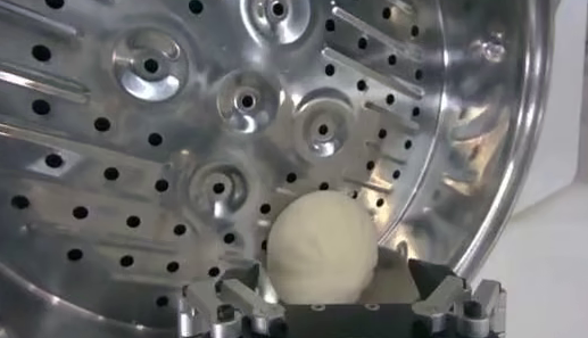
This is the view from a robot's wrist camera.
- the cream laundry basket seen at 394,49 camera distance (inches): Cream laundry basket not found.
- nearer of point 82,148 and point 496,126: point 82,148
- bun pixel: 322,252
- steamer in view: Yes.
